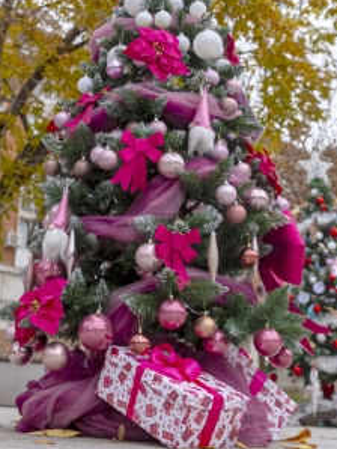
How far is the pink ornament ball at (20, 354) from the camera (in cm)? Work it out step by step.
Opposite edges: (9, 354), (32, 354)
True size ~ 14.1 cm
Size in pixels = 32 - 9 = 23 px
Focal length ~ 710 px
Depth = focal length * true size / size in pixels = 710 * 14.1 / 23 = 435.3 cm
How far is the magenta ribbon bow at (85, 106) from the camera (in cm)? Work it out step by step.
Opposite edges: (67, 127), (108, 88)
True size ~ 36.8 cm
Size in pixels = sqrt((108 - 67)**2 + (127 - 88)**2) = 57 px
Depth = focal length * true size / size in pixels = 710 * 36.8 / 57 = 458.4 cm
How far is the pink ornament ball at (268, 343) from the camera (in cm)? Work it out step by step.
Opposite edges: (253, 343), (283, 343)
True size ~ 15.9 cm
Size in pixels = 283 - 253 = 30 px
Depth = focal length * true size / size in pixels = 710 * 15.9 / 30 = 376.3 cm
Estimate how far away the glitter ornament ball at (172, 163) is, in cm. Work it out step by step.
Opposite edges: (157, 165), (185, 165)
True size ~ 16.1 cm
Size in pixels = 185 - 157 = 28 px
Depth = focal length * true size / size in pixels = 710 * 16.1 / 28 = 408.3 cm
